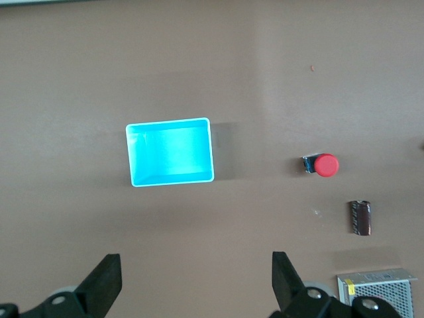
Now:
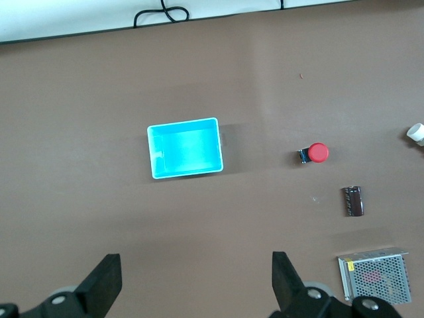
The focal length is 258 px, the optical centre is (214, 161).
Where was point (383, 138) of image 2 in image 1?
[401, 147]
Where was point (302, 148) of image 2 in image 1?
[307, 154]
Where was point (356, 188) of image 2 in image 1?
[365, 204]
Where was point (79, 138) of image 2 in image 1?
[49, 131]
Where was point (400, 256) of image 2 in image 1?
[407, 282]
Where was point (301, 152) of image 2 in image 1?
[305, 159]
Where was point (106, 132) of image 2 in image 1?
[81, 125]
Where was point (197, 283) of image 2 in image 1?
[182, 296]
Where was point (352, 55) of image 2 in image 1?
[376, 45]
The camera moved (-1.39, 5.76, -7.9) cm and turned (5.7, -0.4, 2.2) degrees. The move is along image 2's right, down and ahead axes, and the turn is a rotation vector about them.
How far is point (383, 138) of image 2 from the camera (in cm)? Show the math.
In image 1: (401, 147)
Lens distortion: small
With the camera's turn undone = (401, 147) rotated by (-5.7, 0.4, -2.2) degrees = (403, 165)
Parallax in y = 165 - 138 = 27 px
Pixels from centre = 165 - 161 = 4 px
Depth = (focal length · move down - pixels from centre · move ahead) / parallax = (258 · 5.76 - 4 · (-7.9)) / 27 = (1486.08 - (-31.6)) / 27 = 1517.68 / 27 = 56.2 cm
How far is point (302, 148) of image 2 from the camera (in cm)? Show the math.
In image 1: (307, 154)
Lens distortion: small
With the camera's turn undone = (307, 154) rotated by (-5.7, 0.4, -2.2) degrees = (309, 176)
Parallax in y = 176 - 148 = 28 px
Pixels from centre = 176 - 161 = 15 px
Depth = (focal length · move down - pixels from centre · move ahead) / parallax = (258 · 5.76 - 15 · (-7.9)) / 28 = (1486.08 - (-118.5)) / 28 = 1604.58 / 28 = 57.3 cm
